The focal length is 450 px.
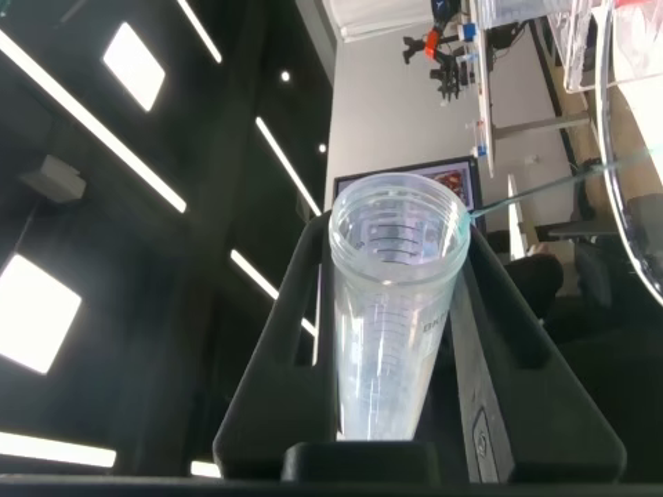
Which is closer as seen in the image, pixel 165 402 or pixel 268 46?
pixel 165 402

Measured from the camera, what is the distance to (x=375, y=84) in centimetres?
421.0

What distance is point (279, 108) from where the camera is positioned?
552.8cm

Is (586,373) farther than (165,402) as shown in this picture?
No

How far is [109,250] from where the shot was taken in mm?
3846

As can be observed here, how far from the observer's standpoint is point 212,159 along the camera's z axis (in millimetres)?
4718

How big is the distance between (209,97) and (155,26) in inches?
31.39

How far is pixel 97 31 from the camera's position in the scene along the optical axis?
3891 mm

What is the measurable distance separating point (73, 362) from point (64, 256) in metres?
0.839

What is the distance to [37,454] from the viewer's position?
132.65 inches

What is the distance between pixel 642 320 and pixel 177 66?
15.566ft

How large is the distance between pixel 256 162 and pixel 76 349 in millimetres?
2663

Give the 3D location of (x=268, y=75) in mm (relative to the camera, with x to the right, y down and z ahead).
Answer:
(-756, -2104, 5427)

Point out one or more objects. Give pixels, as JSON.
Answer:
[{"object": "clear tube", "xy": [391, 330]}]

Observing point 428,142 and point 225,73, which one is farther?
point 225,73

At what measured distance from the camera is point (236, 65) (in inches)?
200.48

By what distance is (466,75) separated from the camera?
2.877 metres

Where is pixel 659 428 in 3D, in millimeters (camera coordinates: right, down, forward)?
(510, 280, 668)
